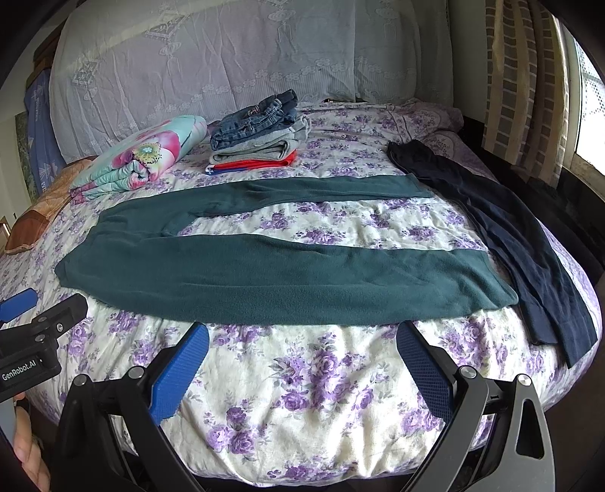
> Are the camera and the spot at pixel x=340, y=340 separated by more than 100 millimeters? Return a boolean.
true
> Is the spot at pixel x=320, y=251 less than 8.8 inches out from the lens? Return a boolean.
false
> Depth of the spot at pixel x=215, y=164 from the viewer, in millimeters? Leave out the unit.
525
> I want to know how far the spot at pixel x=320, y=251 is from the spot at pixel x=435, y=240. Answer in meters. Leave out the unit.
0.174
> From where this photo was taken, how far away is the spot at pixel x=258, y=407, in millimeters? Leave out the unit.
153
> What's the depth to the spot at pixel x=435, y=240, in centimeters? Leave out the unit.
30.5
